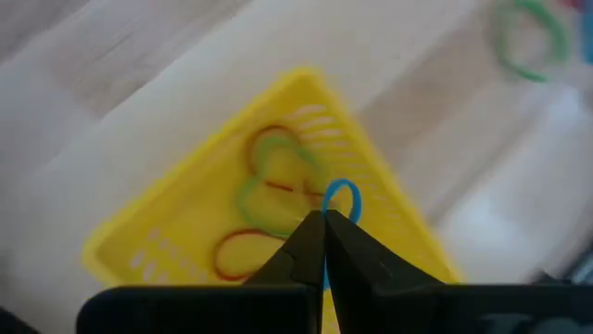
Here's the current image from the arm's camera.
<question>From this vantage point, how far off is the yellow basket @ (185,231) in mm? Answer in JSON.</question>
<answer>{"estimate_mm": 163}</answer>
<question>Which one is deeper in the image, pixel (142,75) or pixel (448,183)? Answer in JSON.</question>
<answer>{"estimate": "pixel (448,183)"}</answer>
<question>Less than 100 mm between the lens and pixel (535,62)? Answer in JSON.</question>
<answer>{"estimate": false}</answer>
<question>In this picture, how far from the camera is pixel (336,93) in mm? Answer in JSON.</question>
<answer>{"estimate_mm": 182}</answer>
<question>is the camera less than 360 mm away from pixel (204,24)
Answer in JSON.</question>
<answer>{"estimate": true}</answer>
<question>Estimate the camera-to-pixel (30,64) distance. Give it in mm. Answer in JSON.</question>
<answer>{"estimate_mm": 138}</answer>
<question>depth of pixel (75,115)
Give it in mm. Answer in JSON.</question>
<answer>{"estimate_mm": 145}</answer>
